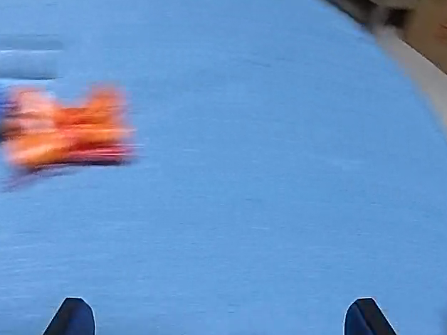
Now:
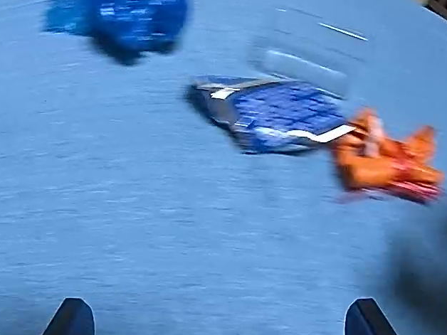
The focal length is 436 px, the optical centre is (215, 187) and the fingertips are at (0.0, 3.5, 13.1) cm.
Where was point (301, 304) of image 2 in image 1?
out of view
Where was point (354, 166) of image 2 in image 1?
[23, 148]
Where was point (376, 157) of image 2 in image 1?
[47, 132]
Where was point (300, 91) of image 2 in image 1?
out of view
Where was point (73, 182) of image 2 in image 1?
out of view
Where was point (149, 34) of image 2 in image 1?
out of view
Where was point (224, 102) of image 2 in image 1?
out of view
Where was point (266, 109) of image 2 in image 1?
out of view
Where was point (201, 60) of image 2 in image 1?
out of view
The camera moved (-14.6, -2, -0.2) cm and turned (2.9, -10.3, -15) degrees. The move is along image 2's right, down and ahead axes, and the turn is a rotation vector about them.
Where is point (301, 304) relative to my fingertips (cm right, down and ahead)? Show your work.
In image 1: out of view, so can't triangulate
Depth by eye ≈ 20.3 cm
Right of the camera ≈ 4.2 cm
Down from the camera ≈ 5.7 cm
From the fingertips = (right, down, depth) − fingertips = (4.2, 5.7, 20.3) − (0.0, 3.5, 13.1) = (4.2, 2.2, 7.2) cm
Is that point where the fingertips would close? no
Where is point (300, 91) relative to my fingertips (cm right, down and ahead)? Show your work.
In image 1: out of view, so can't triangulate
Depth by eye ≈ 27.2 cm
Right of the camera ≈ 5.5 cm
Down from the camera ≈ -6.2 cm
From the fingertips = (right, down, depth) − fingertips = (5.5, -6.2, 27.2) − (0.0, 3.5, 13.1) = (5.5, -9.7, 14.1) cm
Is that point where the fingertips would close? no
